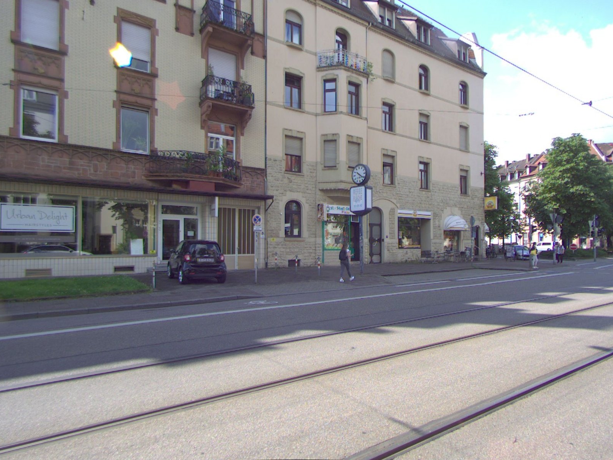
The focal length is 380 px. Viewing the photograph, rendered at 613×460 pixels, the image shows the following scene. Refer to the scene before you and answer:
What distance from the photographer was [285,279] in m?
14.6

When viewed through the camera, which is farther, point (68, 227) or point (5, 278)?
point (68, 227)

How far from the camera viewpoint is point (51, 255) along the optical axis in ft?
47.4

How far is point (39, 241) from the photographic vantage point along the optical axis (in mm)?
17043

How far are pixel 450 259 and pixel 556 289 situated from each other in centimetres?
1594

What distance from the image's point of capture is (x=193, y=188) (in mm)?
16797

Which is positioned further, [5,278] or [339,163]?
[339,163]

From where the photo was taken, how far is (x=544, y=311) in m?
8.03

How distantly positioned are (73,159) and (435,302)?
47.1 feet

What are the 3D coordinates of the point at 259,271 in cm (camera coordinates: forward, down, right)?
(1697, 181, -214)

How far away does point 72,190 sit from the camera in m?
14.9

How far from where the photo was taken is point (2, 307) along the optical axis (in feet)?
27.7

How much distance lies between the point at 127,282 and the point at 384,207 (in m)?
17.7

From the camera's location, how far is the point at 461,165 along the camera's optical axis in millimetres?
30598

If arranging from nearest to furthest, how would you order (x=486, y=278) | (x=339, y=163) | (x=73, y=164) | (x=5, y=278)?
(x=5, y=278), (x=73, y=164), (x=486, y=278), (x=339, y=163)

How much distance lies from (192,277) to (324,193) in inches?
405

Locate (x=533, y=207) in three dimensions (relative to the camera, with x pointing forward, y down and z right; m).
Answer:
(46.68, -2.68, 27.82)

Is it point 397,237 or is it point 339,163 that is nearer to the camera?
point 339,163

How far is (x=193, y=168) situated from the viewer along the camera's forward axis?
701 inches

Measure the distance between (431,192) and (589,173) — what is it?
2541 cm

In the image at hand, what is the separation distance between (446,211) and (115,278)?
2452cm

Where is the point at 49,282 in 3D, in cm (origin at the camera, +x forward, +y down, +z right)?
(1091, 147, -750)

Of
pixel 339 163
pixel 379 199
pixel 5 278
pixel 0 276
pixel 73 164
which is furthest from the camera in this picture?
pixel 379 199
